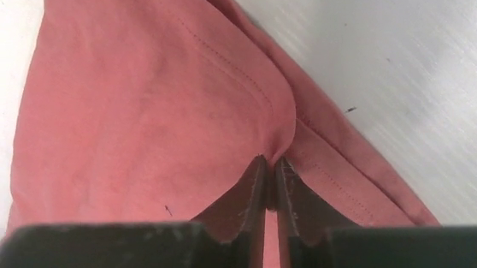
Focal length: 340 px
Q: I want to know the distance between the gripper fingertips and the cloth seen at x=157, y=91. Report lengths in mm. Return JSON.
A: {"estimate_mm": 66}
